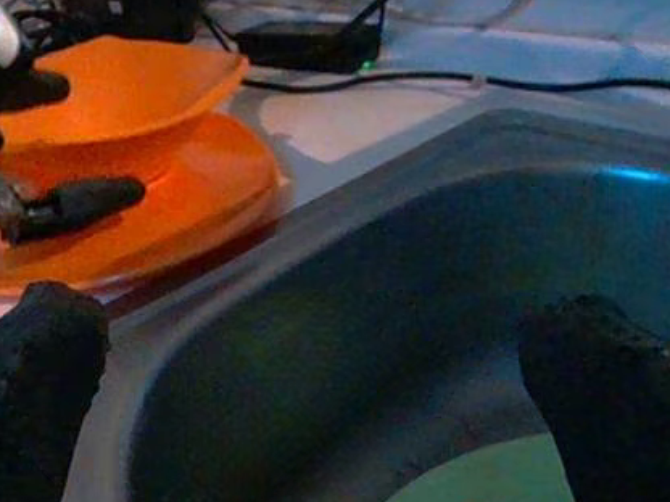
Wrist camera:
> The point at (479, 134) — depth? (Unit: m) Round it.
about 0.44 m
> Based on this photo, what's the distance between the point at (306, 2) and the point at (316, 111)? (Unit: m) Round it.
about 0.18 m
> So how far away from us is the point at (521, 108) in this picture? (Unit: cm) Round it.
about 47 cm
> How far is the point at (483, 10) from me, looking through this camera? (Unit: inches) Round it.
about 21 in
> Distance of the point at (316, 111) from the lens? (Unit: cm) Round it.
about 51 cm
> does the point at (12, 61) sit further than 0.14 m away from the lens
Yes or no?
yes
